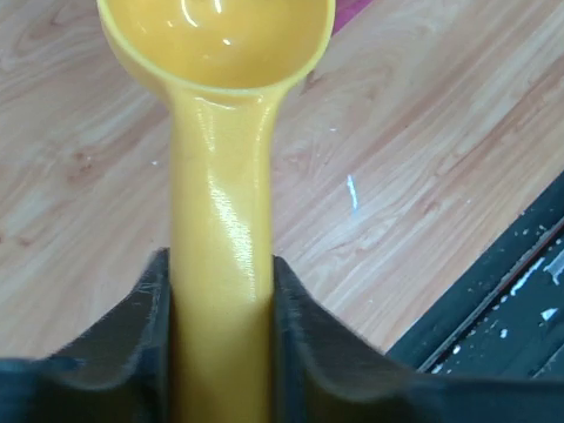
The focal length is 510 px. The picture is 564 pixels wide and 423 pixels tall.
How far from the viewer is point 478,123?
0.451m

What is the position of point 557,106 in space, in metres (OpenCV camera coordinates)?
(0.239, -0.092, 0.467)

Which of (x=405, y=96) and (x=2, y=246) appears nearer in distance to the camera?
(x=2, y=246)

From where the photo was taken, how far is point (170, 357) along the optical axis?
10.4 cm

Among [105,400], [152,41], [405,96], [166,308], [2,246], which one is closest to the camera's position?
[105,400]

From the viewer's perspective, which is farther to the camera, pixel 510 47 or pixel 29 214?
pixel 510 47

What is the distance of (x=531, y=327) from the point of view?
0.447m

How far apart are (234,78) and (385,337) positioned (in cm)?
33.1

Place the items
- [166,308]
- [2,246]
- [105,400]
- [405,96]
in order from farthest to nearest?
1. [405,96]
2. [2,246]
3. [166,308]
4. [105,400]

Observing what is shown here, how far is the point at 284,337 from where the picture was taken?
95mm

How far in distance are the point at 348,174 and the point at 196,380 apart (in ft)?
1.094

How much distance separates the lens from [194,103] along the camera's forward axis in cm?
11.2

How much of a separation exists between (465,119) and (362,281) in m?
0.166

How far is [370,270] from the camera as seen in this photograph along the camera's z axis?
1.388 ft

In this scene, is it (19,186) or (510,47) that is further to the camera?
(510,47)

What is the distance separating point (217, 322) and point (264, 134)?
4.3cm

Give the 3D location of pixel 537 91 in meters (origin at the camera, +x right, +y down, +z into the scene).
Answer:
(0.222, -0.105, 0.465)

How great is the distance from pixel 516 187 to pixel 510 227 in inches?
1.36

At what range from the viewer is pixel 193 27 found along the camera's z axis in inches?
5.61

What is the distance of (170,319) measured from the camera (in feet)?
0.350

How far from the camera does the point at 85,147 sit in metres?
0.385

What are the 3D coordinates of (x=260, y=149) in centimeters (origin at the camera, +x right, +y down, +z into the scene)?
(-0.5, -1.4, 11.5)

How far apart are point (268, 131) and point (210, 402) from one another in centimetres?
6.1
